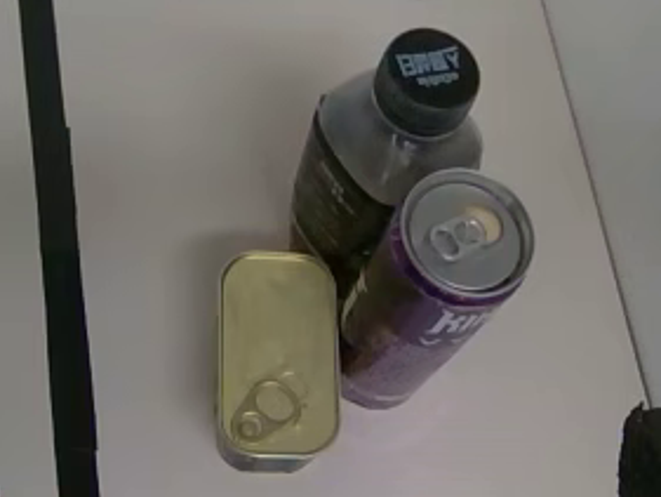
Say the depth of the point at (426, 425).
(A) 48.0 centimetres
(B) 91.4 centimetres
A
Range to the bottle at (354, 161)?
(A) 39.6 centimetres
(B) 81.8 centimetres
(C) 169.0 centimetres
A
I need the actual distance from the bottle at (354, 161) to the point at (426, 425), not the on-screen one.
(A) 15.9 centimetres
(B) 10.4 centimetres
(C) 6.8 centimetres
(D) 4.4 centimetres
A
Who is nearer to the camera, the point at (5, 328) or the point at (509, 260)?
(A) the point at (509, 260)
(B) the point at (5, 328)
A
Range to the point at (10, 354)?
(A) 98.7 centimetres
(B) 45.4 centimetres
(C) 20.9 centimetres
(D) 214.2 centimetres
B
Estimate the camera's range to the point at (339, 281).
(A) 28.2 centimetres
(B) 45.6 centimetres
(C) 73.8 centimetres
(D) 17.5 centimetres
B
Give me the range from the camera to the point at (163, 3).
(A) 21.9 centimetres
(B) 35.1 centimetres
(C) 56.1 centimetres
C
